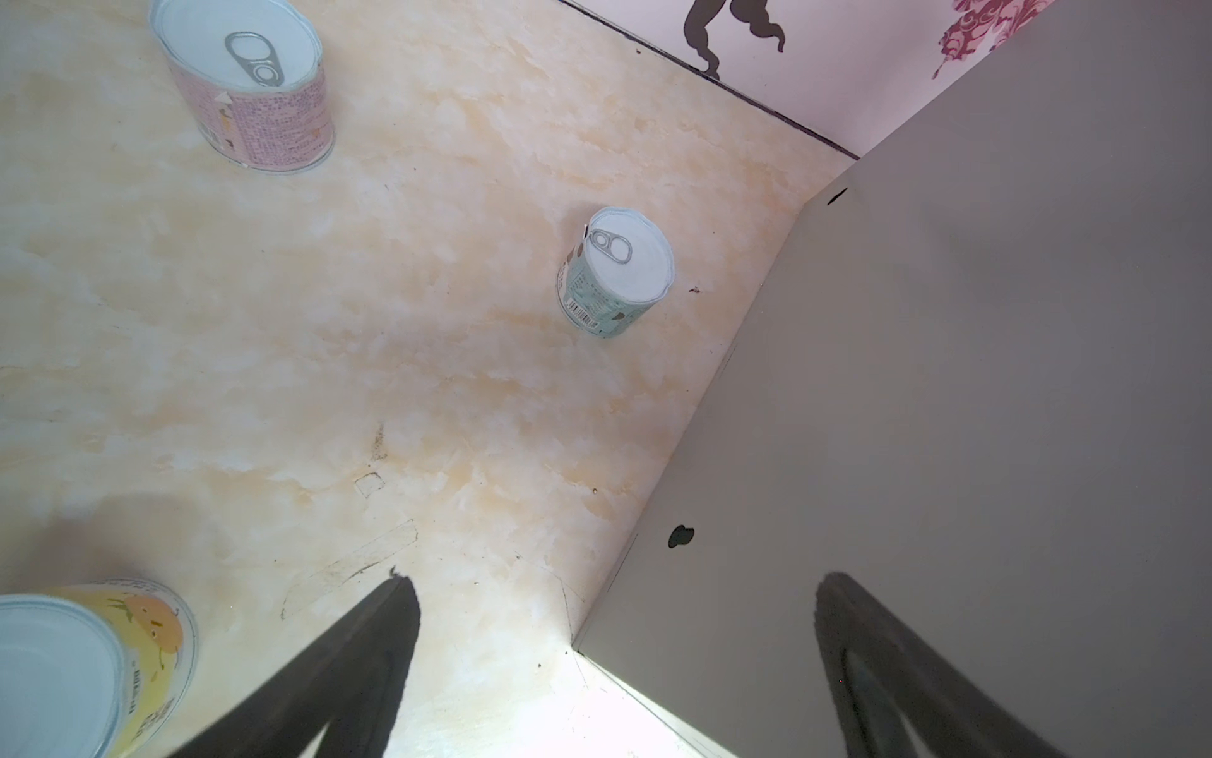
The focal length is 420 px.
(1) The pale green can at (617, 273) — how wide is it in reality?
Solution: Somewhere near 70 mm.
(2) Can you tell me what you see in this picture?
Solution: Three cans with pink, pale green and yellow labels stand on a marbled surface beside a large grey panel, with two dark gripper fingers at the bottom edge.
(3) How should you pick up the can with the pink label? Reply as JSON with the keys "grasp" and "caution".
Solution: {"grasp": "Close the fingers around the sides of the can and lift it straight up", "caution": "Avoid catching the pull tab on the lid"}
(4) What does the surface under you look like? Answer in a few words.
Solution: Cream and tan marble-patterned surface
